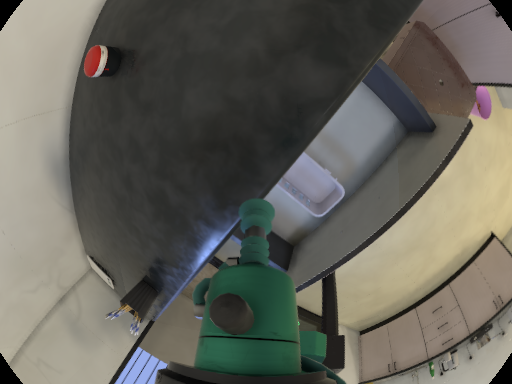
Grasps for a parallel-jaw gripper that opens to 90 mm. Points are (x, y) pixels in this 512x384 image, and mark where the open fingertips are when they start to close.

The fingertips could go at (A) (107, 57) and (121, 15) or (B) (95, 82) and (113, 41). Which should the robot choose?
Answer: B

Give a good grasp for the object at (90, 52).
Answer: [[98, 82], [108, 40]]

